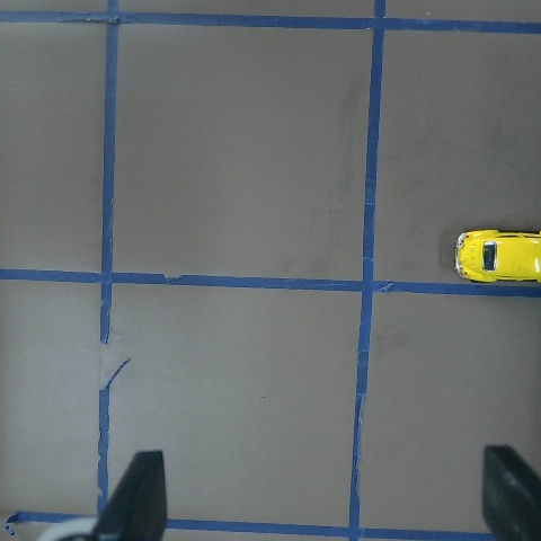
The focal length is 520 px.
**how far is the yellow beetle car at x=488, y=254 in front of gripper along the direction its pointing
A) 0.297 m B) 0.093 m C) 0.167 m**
A)

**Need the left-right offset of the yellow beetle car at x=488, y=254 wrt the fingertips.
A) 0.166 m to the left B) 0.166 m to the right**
B)

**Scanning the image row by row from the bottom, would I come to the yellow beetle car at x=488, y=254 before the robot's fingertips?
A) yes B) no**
B)

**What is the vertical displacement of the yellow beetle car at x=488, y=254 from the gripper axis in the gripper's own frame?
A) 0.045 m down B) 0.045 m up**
B)

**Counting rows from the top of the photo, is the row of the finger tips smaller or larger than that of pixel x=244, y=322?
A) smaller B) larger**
B)

